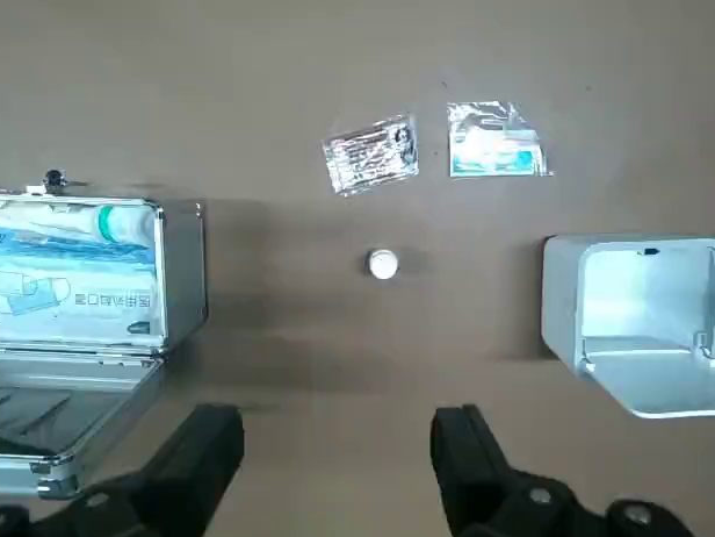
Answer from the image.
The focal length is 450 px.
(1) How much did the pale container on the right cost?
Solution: I can't tell its price from a photo
(2) Depth estimate for the open silver medical kit at <177, 271>, please. (in inches) Tell me briefly.
Solution: Somewhere near 19.4 inches.
(3) By what amount is the open white waste bin at <641, 327> deeper than point <714, 246>? (in inches) Tell me briefly.
Solution: 5.0 inches.
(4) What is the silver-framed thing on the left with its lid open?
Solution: A case of medical supplies
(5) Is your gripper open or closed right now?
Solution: My gripper is open, with its two black fingers spread well apart.
(6) checking depth order, point <35, 406> or point <319, 527> nearer the camera? Answer in a sentence.
Solution: Point <35, 406> is nearer the lens.
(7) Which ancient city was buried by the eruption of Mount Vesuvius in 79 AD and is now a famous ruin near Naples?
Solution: That city was Pompeii.
(8) Does the small white medicine bottle at <384, 263> appear deeper in the image than point <15, 439>?
Solution: Yep.
